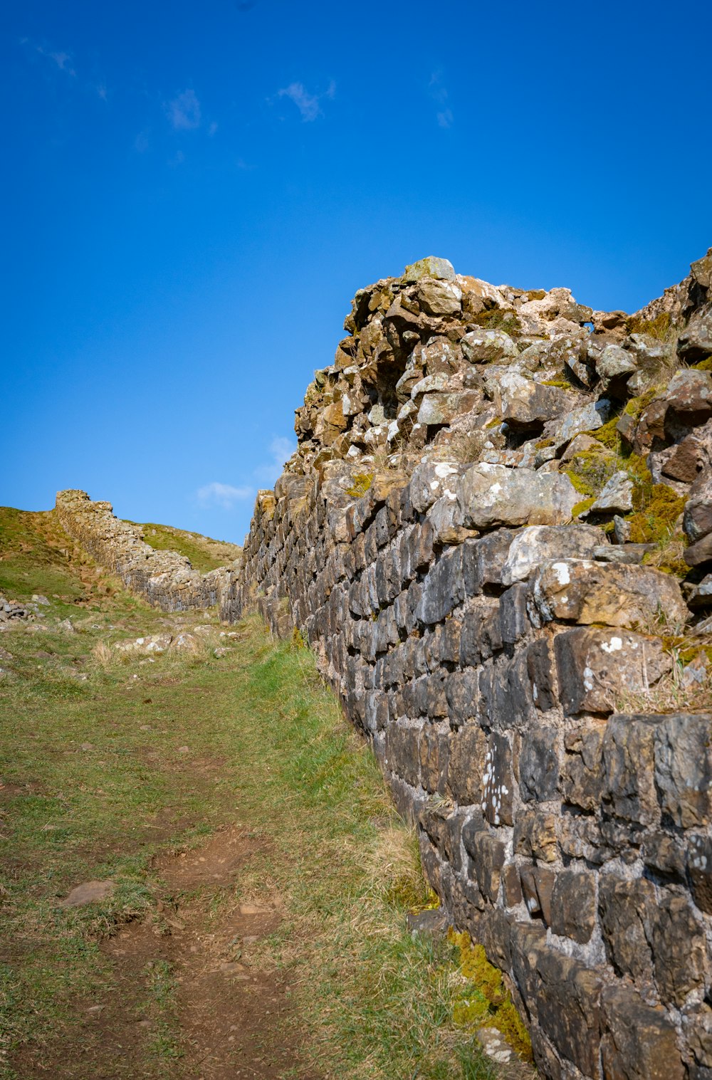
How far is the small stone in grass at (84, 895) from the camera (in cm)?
528.1
